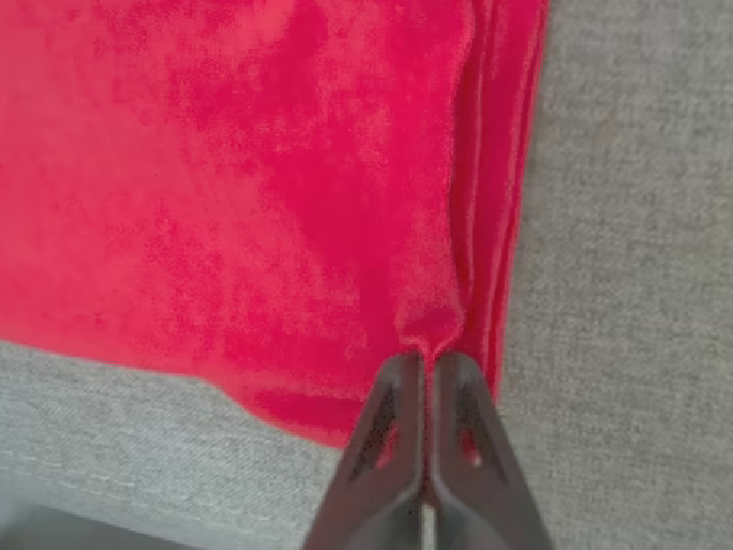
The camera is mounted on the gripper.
Q: distance between the point at column 298, row 216 and the point at column 444, row 199?
(A) 2.5 centimetres
(B) 5.4 centimetres
(C) 1.1 centimetres
A
Is the point at column 444, row 199 in excess of 30 centimetres from the lens?
(A) No
(B) Yes
A
Find the distance between the point at column 553, row 247 and the camera.
(A) 19.8 centimetres
(B) 11.2 centimetres
B
Is the point at column 574, row 50 nearer than 14 centimetres to the camera or not?
(A) Yes
(B) No
A
Compute the depth of the point at column 298, row 216 in camera coordinates.
(A) 19.7 centimetres
(B) 12.0 centimetres
B
How far does the point at column 293, row 404 lie from the point of view of this shot?
(A) 12.7 centimetres
(B) 26.9 centimetres
(C) 6.0 centimetres
A
